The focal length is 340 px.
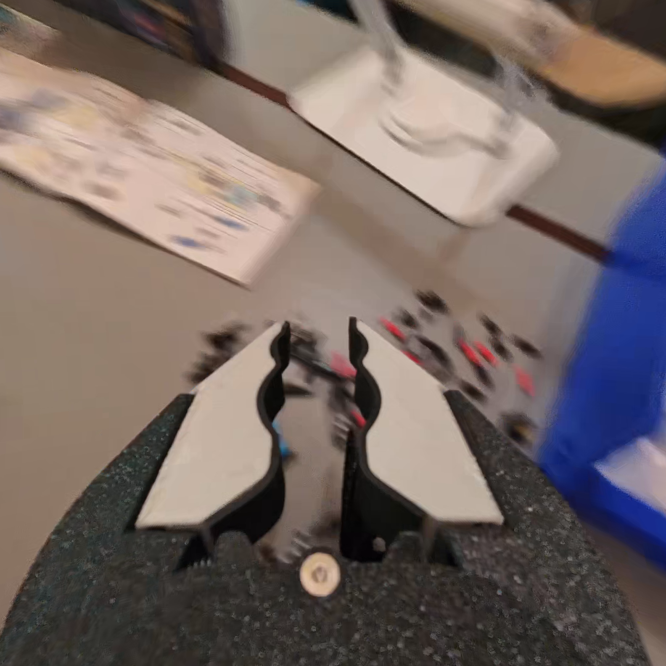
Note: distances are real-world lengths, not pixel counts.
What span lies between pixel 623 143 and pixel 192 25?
0.447 m

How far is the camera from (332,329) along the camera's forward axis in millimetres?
254

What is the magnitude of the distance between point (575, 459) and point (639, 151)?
37.2 centimetres

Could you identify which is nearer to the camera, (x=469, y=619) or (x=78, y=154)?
(x=469, y=619)

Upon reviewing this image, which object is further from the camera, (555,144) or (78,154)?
(555,144)

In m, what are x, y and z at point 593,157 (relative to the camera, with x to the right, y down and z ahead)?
(0.260, -0.172, 0.364)

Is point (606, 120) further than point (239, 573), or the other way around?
point (606, 120)

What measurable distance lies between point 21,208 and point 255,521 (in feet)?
1.165

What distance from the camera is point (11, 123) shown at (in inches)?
12.20

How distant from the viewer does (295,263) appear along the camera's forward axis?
0.916 feet

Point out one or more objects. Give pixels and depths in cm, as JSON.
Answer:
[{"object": "blue bin", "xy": [628, 347], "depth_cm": 18.0}]

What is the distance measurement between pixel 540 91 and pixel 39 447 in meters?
0.563

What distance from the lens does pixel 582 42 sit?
7.25 inches

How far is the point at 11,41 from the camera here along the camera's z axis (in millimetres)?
382

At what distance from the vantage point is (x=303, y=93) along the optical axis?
1.225ft

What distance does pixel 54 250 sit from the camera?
26.7cm

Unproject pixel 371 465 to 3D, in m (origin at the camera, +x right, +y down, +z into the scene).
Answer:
(0.008, 0.029, 0.071)

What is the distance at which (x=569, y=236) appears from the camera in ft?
1.025
